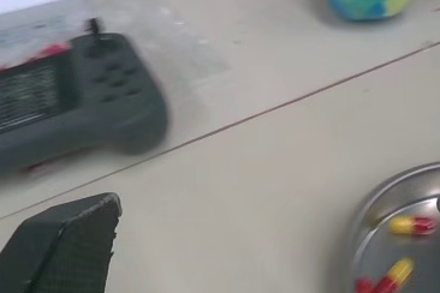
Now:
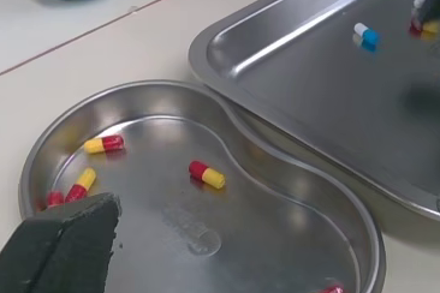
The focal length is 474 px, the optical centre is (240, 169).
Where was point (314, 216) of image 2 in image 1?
out of view
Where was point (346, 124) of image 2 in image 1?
out of view
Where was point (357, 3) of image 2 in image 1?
out of view
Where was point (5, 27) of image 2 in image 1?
[287, 45]
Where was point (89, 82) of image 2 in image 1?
[386, 134]
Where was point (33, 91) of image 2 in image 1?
[324, 134]
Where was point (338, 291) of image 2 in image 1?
out of view
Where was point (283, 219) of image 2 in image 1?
out of view
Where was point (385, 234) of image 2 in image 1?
out of view
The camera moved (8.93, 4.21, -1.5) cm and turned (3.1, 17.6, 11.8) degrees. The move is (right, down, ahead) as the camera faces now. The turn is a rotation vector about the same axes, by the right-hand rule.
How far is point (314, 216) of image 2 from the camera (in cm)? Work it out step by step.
Match in image 1: out of view, so can't triangulate
Depth ≈ 21.5 cm
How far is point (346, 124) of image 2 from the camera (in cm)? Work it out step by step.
Match in image 1: out of view, so can't triangulate
Depth ≈ 26.4 cm
